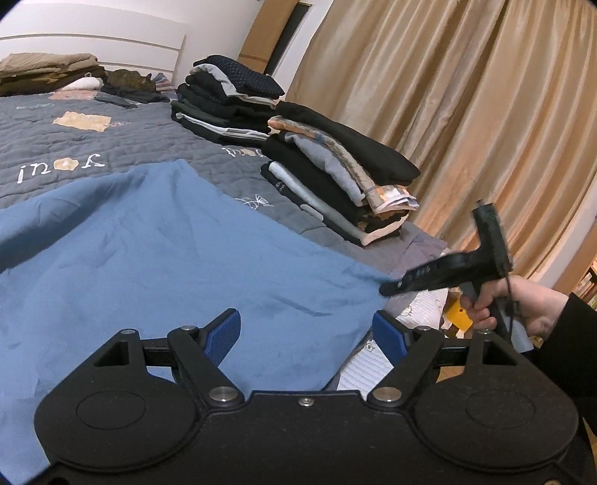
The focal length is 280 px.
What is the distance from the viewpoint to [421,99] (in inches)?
48.39

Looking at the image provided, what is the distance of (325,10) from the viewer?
142.8 cm

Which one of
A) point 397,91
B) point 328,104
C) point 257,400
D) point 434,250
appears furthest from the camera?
point 328,104

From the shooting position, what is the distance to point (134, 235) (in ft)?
1.005

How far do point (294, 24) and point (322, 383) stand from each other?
221.1cm

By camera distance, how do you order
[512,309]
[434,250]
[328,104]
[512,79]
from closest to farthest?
[512,309] < [434,250] < [512,79] < [328,104]

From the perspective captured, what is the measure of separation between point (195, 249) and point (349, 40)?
5.514 ft

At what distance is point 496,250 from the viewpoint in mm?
252

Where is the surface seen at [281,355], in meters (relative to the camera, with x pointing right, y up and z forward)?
(-0.025, -0.107, 0.263)

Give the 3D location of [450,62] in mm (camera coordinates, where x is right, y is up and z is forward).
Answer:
(723, 935, 1051)

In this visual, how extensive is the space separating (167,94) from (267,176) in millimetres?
1140

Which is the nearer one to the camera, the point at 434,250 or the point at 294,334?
the point at 294,334

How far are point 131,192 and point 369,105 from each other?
1385mm

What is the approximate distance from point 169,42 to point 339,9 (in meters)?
1.145

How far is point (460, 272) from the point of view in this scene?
286 mm

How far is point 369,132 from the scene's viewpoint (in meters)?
1.437

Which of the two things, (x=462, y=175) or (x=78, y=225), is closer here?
(x=78, y=225)

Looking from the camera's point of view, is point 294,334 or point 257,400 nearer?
point 257,400

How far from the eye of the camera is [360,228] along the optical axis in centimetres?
54.7

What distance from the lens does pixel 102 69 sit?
0.972 metres

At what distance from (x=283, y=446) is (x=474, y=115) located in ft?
4.856

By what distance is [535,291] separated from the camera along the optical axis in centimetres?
22.9

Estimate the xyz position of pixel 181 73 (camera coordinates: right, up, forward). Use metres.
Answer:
(-0.895, 1.232, 1.562)
